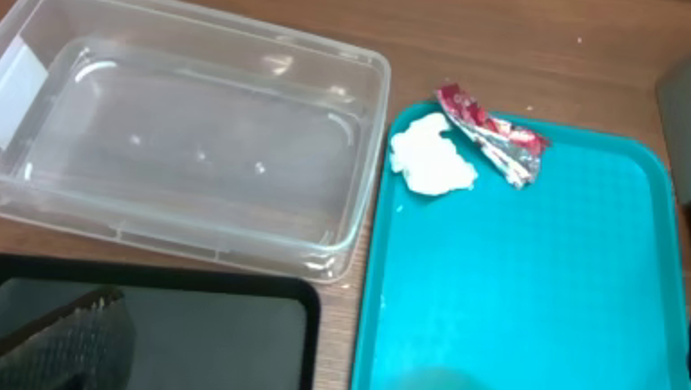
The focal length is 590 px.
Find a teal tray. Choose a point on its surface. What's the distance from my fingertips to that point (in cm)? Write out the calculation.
Where the fingertips would meet: at (408, 319), depth ≈ 9.5 cm
Teal tray: at (526, 320), depth ≈ 53.1 cm
Ahead = object depth − fingertip depth = 53.1 − 9.5 = 43.6 cm
Right of the fingertips ≈ 10.3 cm
Down from the fingertips ≈ 15.5 cm
Total distance = √(ahead² + right² + down²) = √(43.6² + 10.3² + 15.5²) = 47.4 cm
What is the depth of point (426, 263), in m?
0.540
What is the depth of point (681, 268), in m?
0.575
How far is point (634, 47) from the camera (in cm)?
72.3
